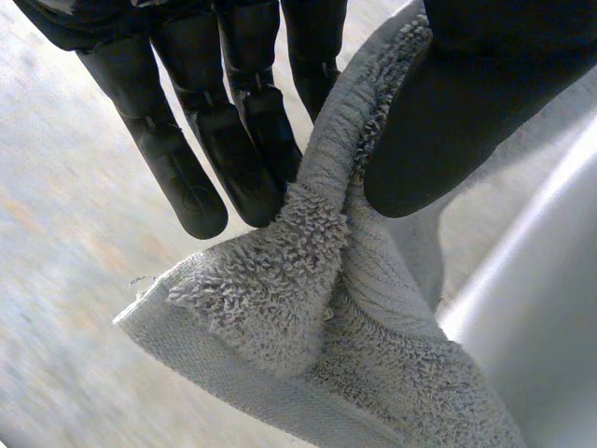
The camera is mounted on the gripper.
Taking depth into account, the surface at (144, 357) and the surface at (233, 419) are one hundred fifty-nine millimetres apart.
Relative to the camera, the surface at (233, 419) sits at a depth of five hundred twenty-eight millimetres.
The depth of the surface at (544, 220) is five hundred twenty-nine millimetres.
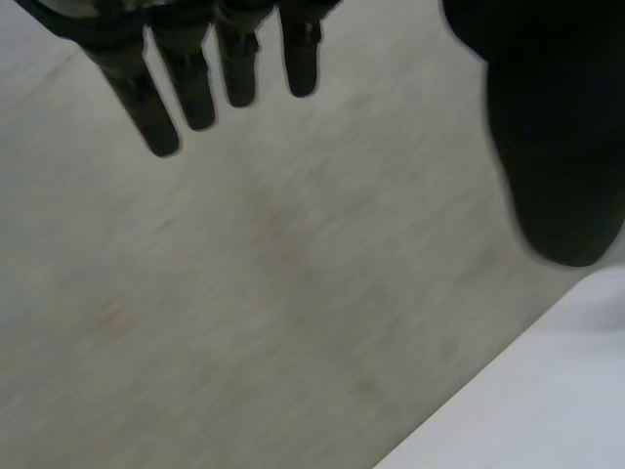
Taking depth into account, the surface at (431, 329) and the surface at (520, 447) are two hundred fifty-four millimetres apart.
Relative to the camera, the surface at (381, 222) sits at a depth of seven hundred seventeen millimetres.
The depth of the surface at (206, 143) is six hundred thirty-three millimetres.
